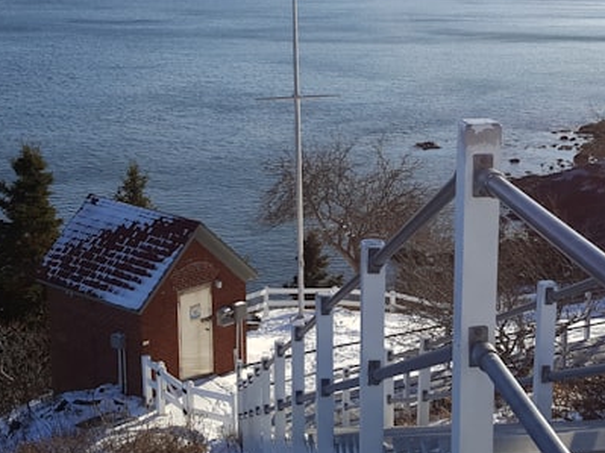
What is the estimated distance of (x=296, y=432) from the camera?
22.0 ft

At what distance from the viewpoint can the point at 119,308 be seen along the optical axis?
66.3 feet

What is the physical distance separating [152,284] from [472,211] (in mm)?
17871

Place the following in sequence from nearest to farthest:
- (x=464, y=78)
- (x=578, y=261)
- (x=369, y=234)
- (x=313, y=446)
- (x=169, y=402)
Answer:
(x=578, y=261) < (x=313, y=446) < (x=169, y=402) < (x=369, y=234) < (x=464, y=78)

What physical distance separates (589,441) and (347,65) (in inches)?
2781

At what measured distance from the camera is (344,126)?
161 ft

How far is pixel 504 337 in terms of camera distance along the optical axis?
606 inches

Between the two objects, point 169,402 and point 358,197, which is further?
point 358,197

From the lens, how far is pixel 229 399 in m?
16.3

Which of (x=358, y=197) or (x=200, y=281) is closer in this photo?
(x=200, y=281)

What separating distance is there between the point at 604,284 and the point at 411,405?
9.26 metres

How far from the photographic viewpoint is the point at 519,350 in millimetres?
15451

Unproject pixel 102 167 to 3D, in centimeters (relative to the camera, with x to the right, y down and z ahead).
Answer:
(-819, -247, 4511)

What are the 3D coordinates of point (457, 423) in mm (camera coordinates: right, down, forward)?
(402, 511, 2749)

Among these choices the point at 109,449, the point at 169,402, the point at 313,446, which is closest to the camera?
the point at 313,446

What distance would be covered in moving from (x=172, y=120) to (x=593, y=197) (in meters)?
23.8

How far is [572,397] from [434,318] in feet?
38.9

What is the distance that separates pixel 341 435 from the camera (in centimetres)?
561

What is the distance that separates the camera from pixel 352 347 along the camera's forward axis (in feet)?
66.5

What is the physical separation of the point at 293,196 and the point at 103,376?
8833 mm

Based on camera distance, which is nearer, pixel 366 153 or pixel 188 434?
pixel 188 434

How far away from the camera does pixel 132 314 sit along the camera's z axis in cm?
1997

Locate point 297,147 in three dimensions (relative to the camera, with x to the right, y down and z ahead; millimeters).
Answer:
(-81, -1734, 23435)
